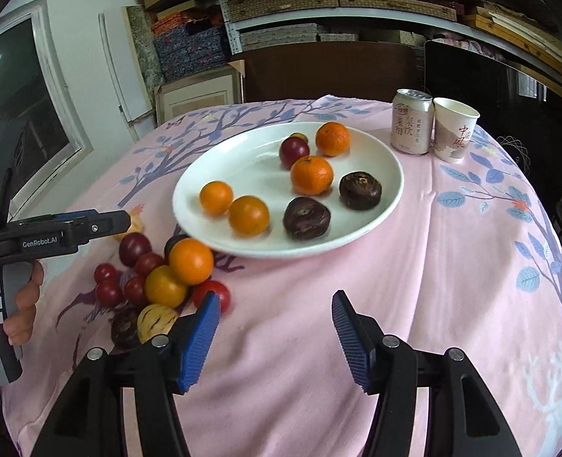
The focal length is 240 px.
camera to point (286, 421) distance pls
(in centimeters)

11.2

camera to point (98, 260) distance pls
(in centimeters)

24.4

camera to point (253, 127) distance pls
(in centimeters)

44.4

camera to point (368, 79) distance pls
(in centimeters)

84.4

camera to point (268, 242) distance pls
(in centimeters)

21.1

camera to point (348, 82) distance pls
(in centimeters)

88.6

